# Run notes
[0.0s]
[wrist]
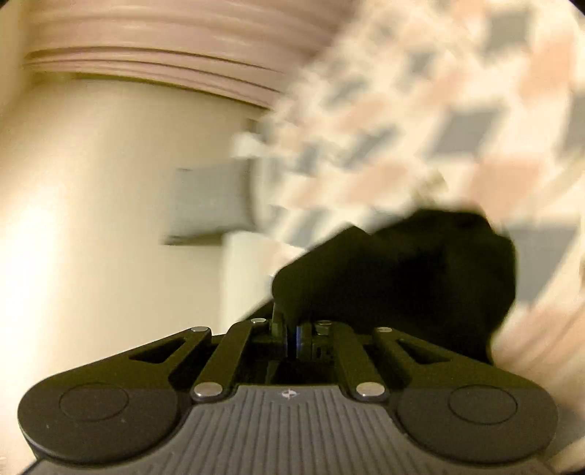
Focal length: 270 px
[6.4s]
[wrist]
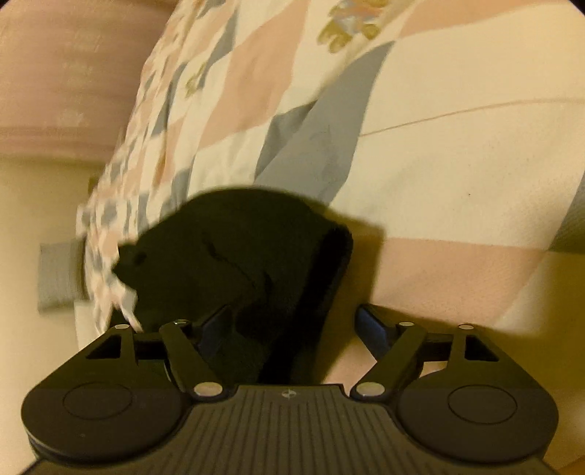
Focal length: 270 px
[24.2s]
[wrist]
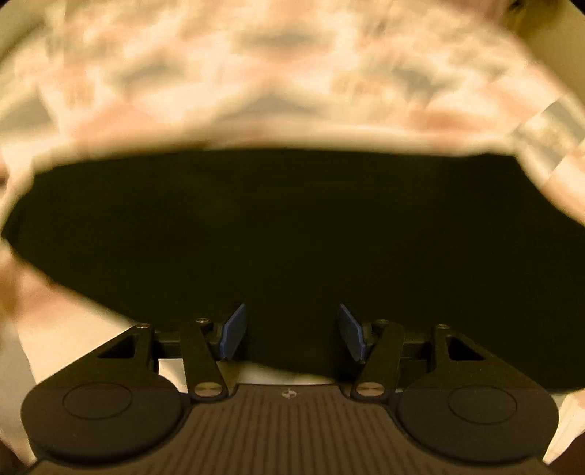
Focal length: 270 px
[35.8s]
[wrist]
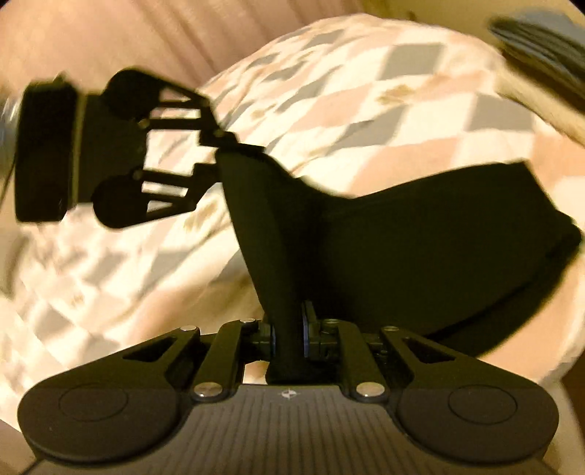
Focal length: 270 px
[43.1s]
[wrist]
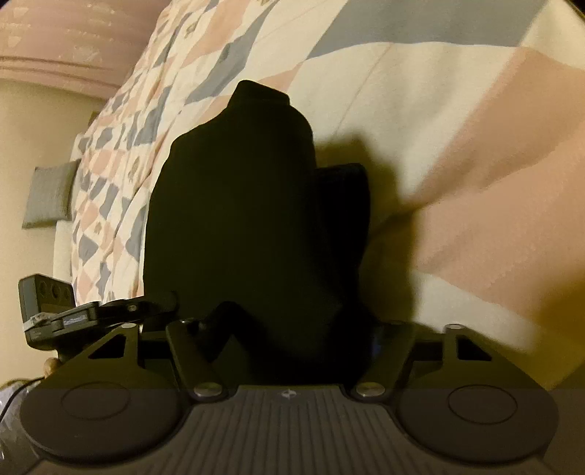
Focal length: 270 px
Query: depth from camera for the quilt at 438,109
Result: 11.0cm from the camera.
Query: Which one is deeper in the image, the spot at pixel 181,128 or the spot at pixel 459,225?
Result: That's the spot at pixel 181,128.
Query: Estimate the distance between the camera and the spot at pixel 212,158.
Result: I'd estimate 15.3cm.
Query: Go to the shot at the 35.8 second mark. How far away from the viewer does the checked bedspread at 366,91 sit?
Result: 50.6cm.
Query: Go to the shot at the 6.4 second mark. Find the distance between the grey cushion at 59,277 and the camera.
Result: Depth: 115.6cm.
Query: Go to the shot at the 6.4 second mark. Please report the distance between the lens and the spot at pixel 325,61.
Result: Its depth is about 17.1cm.
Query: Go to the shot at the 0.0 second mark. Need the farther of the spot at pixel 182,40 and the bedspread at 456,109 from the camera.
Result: That would be the spot at pixel 182,40.
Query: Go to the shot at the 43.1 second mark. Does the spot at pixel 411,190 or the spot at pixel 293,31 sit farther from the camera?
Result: The spot at pixel 293,31 is more distant.
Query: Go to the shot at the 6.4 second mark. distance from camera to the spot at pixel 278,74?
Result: 21.1cm or so.
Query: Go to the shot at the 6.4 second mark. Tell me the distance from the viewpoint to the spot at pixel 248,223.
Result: 17.4cm or so.
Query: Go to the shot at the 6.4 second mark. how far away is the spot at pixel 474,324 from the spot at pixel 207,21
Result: I get 58.3cm.
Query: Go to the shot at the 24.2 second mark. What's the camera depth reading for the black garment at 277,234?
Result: I'd estimate 20.3cm.
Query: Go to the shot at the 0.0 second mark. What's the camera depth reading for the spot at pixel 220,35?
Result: Estimated at 127.5cm.
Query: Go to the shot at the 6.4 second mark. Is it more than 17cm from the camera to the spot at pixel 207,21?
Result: yep
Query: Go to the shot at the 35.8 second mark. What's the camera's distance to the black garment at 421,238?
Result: 24.5cm.
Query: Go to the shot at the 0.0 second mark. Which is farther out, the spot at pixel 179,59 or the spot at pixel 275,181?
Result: The farther one is the spot at pixel 179,59.
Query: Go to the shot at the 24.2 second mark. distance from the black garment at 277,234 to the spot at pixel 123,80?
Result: Around 43.8cm, point to point.
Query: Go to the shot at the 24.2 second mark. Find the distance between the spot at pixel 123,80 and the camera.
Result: The spot at pixel 123,80 sits about 35.2cm away.
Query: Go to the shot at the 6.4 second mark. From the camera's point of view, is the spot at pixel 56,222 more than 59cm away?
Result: yep
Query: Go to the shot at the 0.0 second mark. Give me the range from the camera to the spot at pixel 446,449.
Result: Around 3.4cm.
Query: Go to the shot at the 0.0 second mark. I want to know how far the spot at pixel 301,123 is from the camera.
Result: 90.3cm or so.
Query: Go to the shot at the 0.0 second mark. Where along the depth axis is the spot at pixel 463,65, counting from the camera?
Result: It's about 36.3cm away.
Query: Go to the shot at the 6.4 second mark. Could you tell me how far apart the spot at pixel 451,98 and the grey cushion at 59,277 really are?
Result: Around 178.0cm.
